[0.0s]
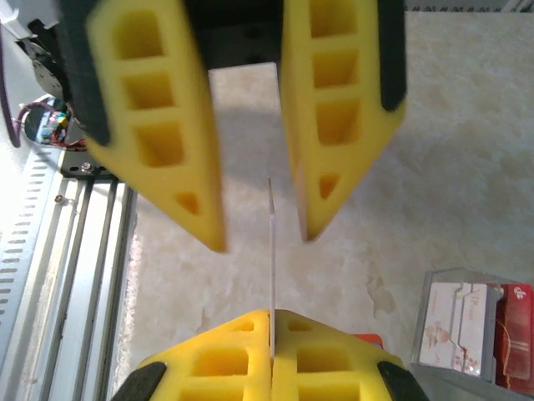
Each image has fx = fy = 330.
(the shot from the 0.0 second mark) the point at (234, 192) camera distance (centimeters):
40.9
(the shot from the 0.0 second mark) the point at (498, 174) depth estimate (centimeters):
44.3
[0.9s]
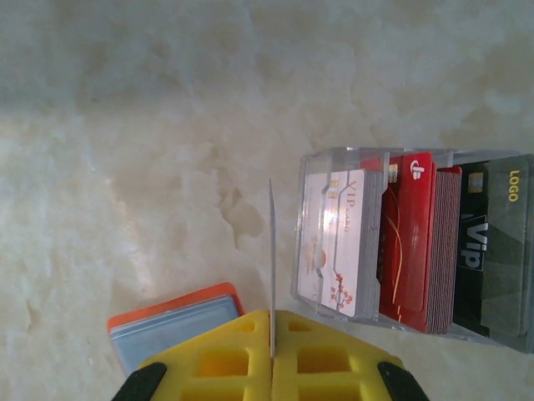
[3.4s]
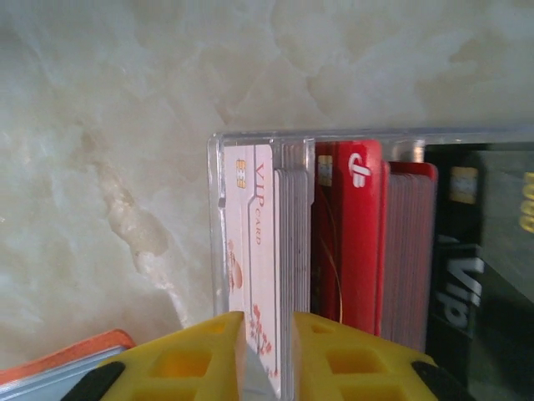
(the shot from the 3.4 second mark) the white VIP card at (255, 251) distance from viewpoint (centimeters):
12.7
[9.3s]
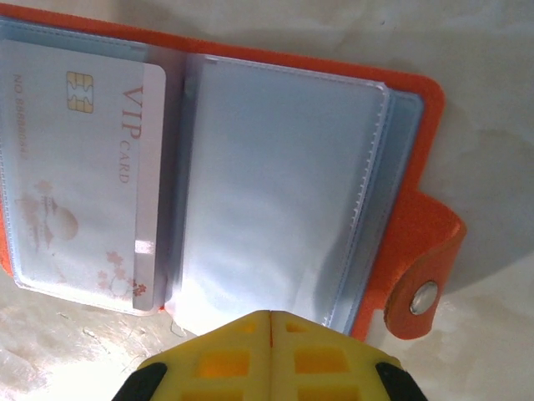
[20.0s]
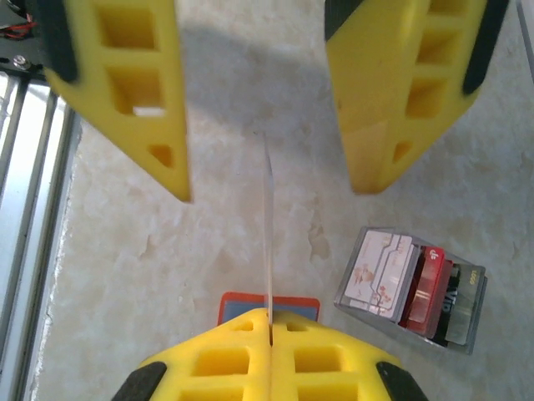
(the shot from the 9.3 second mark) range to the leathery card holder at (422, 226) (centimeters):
9.4
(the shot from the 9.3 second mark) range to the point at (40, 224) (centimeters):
11.8
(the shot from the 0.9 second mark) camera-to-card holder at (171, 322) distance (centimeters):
22.6
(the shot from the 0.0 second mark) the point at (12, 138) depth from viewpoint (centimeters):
42.0
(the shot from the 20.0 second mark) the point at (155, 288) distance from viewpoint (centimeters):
33.1
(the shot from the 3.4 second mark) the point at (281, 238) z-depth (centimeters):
11.3
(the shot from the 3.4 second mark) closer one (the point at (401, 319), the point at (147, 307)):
point at (401, 319)
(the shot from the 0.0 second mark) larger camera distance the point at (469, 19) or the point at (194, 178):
point at (469, 19)
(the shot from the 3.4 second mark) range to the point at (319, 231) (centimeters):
12.3
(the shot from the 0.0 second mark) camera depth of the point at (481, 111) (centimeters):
49.6
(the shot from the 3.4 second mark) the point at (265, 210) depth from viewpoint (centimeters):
11.7
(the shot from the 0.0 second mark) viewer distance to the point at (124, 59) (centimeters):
7.3
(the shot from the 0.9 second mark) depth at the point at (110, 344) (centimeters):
25.9
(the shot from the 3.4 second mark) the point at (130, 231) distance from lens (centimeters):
17.9
